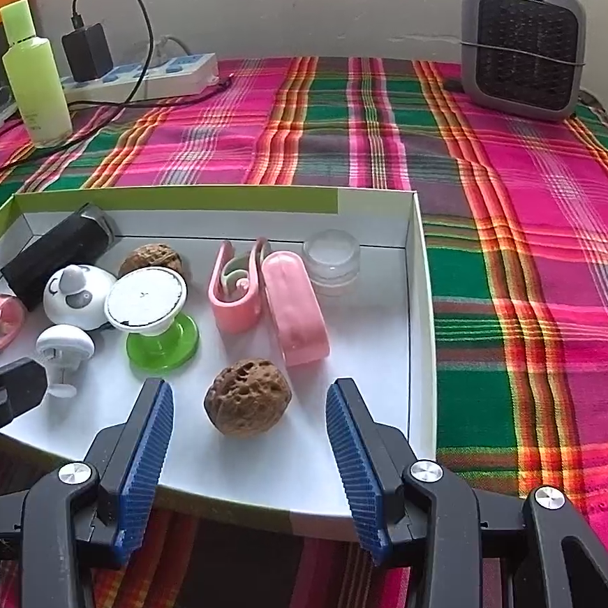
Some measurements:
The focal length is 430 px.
distance from the white mushroom-shaped knob at [64, 349] to the walnut at [247, 398]: 84 millimetres
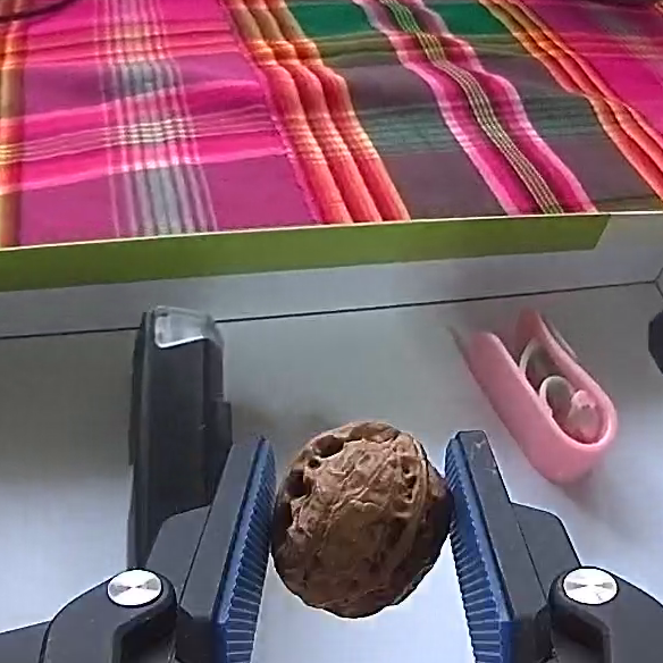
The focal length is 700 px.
distance from the plaid cloth at [245, 95] to the walnut at [361, 518]: 201 millimetres
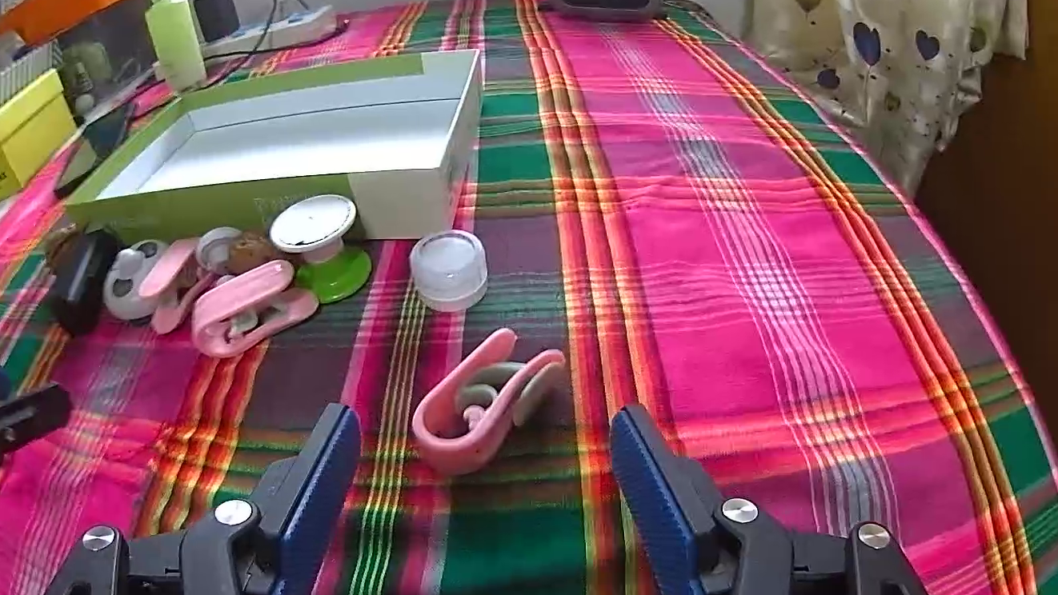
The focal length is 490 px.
distance from the pink-and-green plaid tablecloth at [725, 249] to the small translucent round jar at [449, 269]: 116 millimetres
